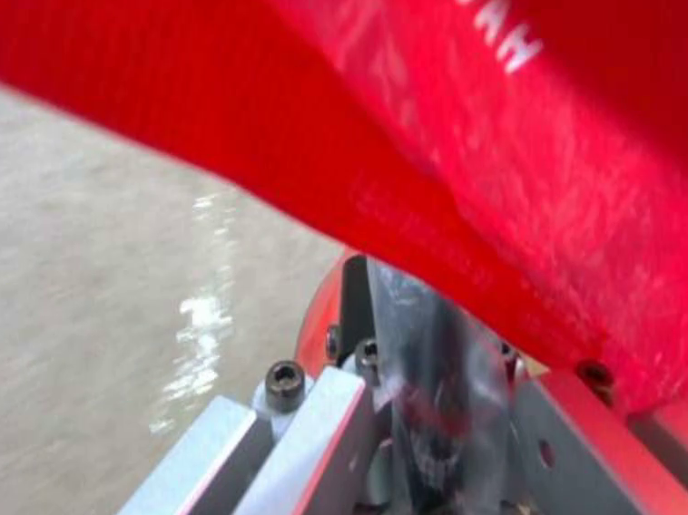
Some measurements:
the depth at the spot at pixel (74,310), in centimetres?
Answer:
Roughly 42.9cm from the viewpoint.
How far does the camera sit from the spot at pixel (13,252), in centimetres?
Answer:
The camera is 43.9cm from the spot at pixel (13,252).
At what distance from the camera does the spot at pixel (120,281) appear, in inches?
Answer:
It's about 17.8in away.
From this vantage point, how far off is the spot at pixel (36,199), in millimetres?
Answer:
It's roughly 469mm from the lens.
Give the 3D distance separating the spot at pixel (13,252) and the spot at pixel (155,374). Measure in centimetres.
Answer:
Around 16.7cm, point to point.
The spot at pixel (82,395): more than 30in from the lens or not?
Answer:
no
